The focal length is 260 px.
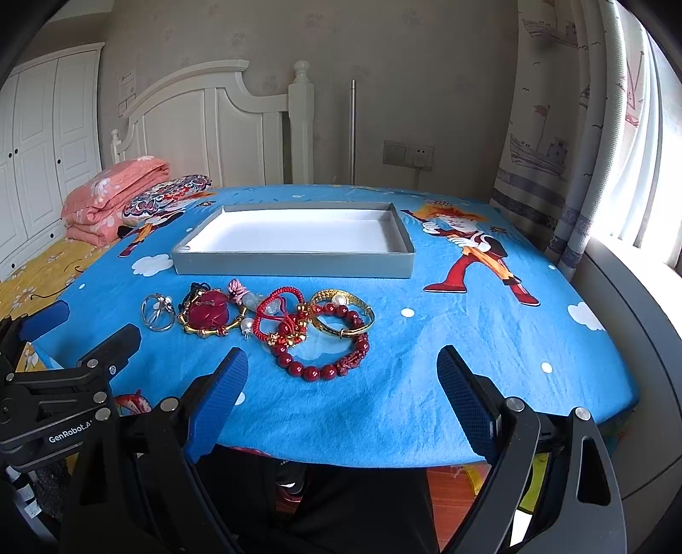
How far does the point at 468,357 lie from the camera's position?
19.6cm

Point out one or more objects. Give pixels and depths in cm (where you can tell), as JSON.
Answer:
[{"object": "dark red bead bracelet", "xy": [324, 353]}, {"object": "open grey tray", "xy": [293, 264], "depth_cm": 27.9}, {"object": "gold bangle", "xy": [343, 318]}, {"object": "blue cartoon tablecloth", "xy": [489, 341], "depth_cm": 21.0}, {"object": "red cord bracelet", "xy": [279, 313]}]

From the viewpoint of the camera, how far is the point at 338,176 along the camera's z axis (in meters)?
0.937

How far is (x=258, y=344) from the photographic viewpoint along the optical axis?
0.682ft

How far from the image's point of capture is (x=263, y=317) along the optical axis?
21.6 centimetres

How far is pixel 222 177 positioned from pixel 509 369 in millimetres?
1211

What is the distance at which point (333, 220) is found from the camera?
0.411 m

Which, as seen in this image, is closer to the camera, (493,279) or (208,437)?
(208,437)

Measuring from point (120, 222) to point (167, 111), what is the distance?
2.084ft

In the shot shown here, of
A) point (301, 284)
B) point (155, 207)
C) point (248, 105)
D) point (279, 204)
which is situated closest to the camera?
point (301, 284)

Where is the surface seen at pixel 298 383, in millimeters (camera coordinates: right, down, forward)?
(-32, 73, 179)

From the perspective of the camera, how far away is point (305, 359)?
198 mm

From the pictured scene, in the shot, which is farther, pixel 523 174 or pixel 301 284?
pixel 523 174

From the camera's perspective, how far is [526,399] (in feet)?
0.505

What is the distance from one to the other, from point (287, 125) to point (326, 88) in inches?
7.98

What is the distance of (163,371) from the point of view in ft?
0.571

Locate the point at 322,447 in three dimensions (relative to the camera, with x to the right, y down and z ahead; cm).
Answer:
(-1.2, 10.2, 13.9)

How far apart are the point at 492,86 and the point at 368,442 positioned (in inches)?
39.26
